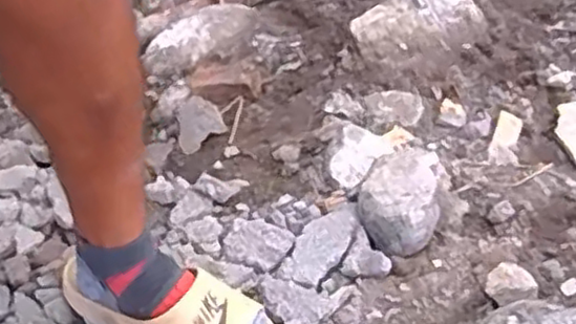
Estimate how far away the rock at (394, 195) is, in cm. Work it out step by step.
Edges: (403, 148), (403, 257)
True size ~ 13.2 cm
Size in the image = 257 - 148 = 109 px
Focal length ~ 740 px
Depth = focal length * true size / size in the image = 740 * 13.2 / 109 = 89.6 cm
